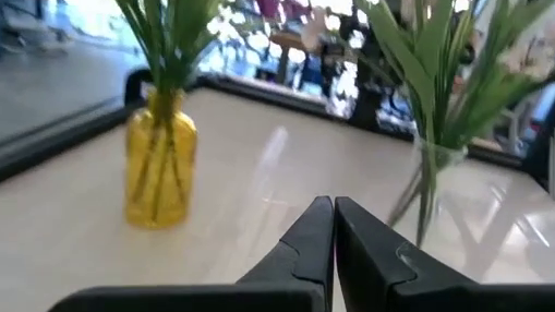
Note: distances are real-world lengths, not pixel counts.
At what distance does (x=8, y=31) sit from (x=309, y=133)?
3.842 metres

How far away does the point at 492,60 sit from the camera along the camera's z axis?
0.867 feet

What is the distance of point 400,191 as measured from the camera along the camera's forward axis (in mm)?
540

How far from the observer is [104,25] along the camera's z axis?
4299 mm

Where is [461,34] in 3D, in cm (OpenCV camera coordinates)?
(13.9, -9.2, 25.5)

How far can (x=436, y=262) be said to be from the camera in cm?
6.5

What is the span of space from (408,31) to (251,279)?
24.1 centimetres

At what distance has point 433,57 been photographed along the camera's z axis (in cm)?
24.4

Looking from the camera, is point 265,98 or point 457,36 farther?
point 265,98

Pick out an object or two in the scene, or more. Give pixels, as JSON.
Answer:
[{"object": "yellow glass vase", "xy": [160, 166]}]

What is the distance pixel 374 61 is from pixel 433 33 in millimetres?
325

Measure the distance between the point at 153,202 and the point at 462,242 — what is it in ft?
1.240

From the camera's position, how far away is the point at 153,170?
33.5 centimetres

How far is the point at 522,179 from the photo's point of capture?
2.311 feet

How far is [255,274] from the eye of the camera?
2.50 inches

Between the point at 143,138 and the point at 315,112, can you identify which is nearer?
the point at 143,138

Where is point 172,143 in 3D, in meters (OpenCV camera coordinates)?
(-0.097, -0.012, 0.336)

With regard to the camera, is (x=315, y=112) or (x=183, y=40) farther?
(x=315, y=112)
